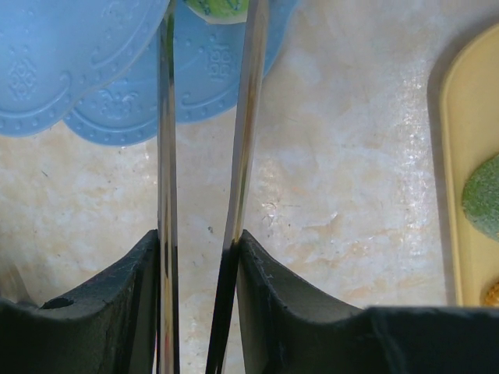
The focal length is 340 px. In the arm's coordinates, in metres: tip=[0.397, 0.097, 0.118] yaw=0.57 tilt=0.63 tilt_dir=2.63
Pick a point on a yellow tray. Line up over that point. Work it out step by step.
Yellow tray: at (490, 93)
Going straight down, the gripper lands at: (248, 176)
Error right in the image ≈ 0.129 m
Error up in the image ≈ 0.060 m
Image right, in the arm's axes = (cos(yaw), sin(yaw)) = (cos(0.57), sin(0.57)) = (0.842, 0.540)
Image up, in the arm's axes = (-sin(yaw), cos(yaw)) = (-0.540, 0.842)
Move = error right × image right + error up × image up = 0.129 × (0.842, 0.540) + 0.060 × (-0.540, 0.842) = (0.076, 0.120) m
Target = tip + move = (0.397, 0.097) + (0.076, 0.120) = (0.473, 0.217) m
Distance to move = √(0.076² + 0.120²) = 0.142 m
Lined up already (within 0.02 m)? 0.142 ≥ 0.02, so no
